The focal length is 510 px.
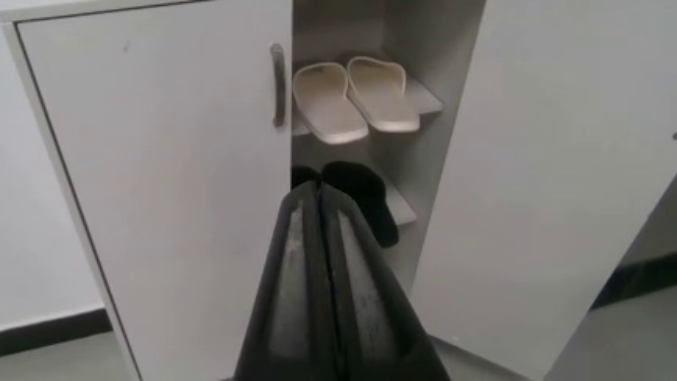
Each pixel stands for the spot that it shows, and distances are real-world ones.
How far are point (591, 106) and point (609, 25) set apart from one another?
0.084 m

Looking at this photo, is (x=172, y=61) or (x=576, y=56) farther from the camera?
(x=576, y=56)

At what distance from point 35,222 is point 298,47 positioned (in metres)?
0.506

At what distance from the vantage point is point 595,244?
0.665 m

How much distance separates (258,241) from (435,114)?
295 millimetres

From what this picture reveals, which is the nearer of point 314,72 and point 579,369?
point 314,72

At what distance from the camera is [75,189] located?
479 millimetres

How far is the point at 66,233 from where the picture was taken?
816 mm

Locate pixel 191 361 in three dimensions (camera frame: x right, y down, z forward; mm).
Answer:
(-216, 250, 723)

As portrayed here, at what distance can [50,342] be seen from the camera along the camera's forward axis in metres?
0.935

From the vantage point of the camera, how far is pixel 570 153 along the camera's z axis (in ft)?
2.033

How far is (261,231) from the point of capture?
61.8cm

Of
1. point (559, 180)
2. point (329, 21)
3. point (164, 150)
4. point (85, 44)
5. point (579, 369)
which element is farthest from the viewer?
point (579, 369)

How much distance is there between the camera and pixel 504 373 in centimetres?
101.6

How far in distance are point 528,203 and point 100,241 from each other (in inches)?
20.16

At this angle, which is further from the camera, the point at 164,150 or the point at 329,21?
the point at 329,21

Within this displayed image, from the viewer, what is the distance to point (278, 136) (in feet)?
1.783

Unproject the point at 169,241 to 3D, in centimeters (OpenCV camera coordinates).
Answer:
(-19.3, 5.8, 56.8)

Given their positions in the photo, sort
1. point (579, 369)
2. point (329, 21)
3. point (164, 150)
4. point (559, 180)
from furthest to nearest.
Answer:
point (579, 369), point (329, 21), point (559, 180), point (164, 150)

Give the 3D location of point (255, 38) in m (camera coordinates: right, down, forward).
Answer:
(-0.077, -0.137, 0.468)

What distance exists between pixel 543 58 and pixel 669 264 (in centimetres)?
83.9

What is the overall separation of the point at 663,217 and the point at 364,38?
0.643 meters

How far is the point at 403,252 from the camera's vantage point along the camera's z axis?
88.0 cm
